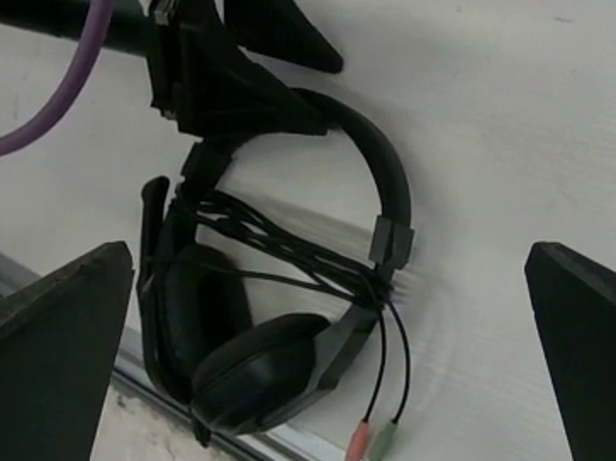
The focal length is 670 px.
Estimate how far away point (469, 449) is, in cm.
35.5
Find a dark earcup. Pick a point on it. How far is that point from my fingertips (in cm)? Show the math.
Where the fingertips would meet: pixel (326, 257), depth ≈ 14.9 cm
Dark earcup: pixel (250, 377), depth ≈ 34.2 cm
Ahead = object depth − fingertip depth = 34.2 − 14.9 = 19.3 cm
Right of the fingertips ≈ -4.2 cm
Down from the fingertips ≈ 9.2 cm
Straight-line distance = √(ahead² + right² + down²) = √(19.3² + (-4.2)² + 9.2²) = 21.8 cm
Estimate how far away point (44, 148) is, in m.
0.552
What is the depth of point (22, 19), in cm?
33.1
